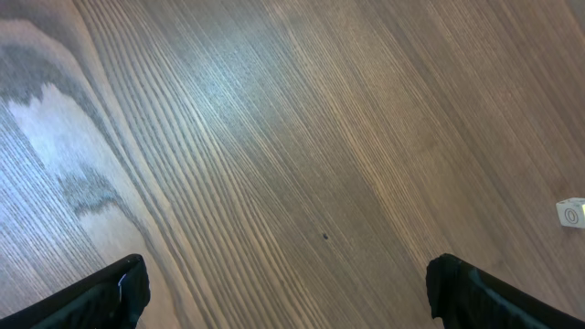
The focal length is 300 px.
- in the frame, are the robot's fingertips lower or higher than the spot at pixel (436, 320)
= higher
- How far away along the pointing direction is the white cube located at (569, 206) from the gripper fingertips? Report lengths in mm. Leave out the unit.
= 235
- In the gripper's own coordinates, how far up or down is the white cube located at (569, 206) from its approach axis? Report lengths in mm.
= down: 135
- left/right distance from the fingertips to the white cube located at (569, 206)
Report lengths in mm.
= right: 344
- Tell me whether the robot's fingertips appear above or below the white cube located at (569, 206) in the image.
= below
